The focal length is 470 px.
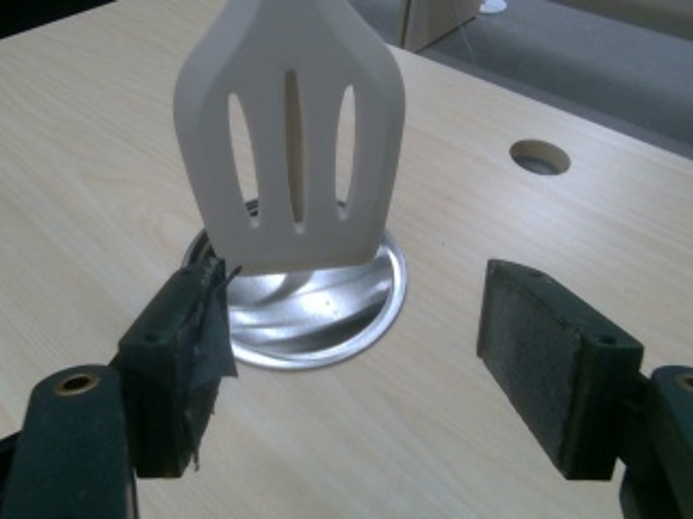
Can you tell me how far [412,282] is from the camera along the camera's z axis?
312 millimetres

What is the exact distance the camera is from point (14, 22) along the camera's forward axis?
0.632 metres

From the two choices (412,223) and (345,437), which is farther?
(412,223)

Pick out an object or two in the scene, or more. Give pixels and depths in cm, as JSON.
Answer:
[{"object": "spatula blade", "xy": [293, 141], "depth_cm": 15.7}]

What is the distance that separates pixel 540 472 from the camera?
24.0cm

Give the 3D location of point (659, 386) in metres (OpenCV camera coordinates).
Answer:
(0.042, 0.017, 0.066)

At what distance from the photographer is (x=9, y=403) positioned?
239 mm

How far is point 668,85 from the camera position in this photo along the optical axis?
6.294 ft

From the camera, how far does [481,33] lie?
2110 millimetres

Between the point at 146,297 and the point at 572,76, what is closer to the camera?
the point at 146,297

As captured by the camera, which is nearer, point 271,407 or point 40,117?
point 271,407

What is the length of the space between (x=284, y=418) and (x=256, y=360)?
3.7 centimetres

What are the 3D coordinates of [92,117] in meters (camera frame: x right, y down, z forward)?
(-0.231, -0.129, 0.409)

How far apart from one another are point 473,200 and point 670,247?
139 millimetres

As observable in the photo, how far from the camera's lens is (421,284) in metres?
0.312

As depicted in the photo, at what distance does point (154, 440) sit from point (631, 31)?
272.1 centimetres

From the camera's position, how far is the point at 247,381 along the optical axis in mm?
258

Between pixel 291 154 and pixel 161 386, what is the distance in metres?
0.108
